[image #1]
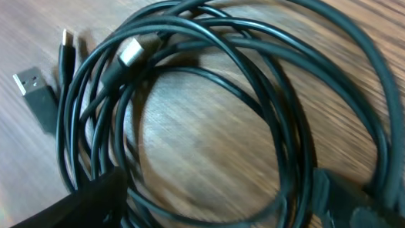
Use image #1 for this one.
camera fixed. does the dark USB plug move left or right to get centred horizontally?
right
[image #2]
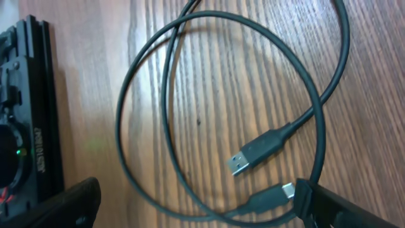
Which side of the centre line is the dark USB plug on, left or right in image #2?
right
